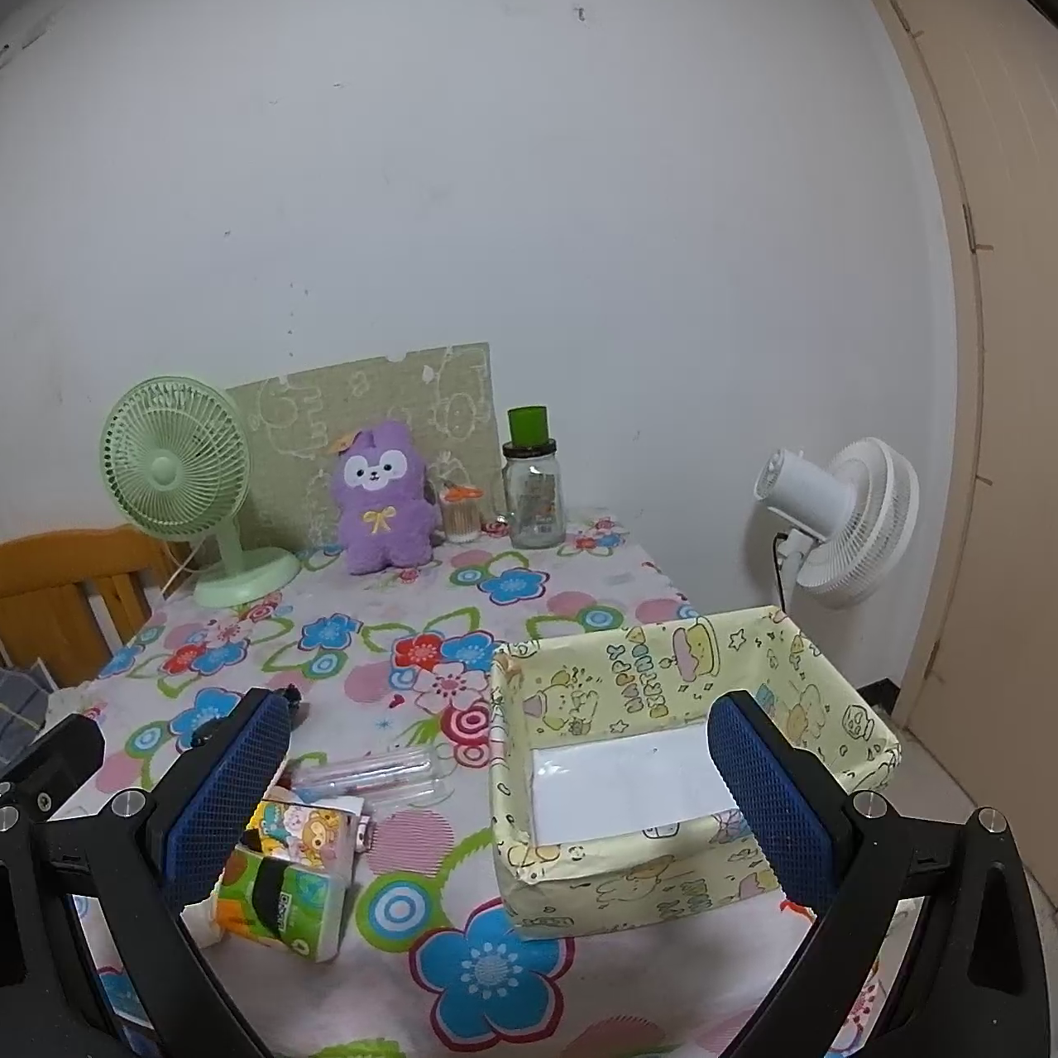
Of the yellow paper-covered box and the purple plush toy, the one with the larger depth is the purple plush toy.
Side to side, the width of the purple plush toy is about 12.7 centimeters.
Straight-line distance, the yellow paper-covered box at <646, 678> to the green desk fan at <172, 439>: 56.9 centimeters.
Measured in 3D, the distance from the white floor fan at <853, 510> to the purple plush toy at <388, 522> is 69.8 centimeters.
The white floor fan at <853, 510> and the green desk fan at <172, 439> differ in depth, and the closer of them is the green desk fan.
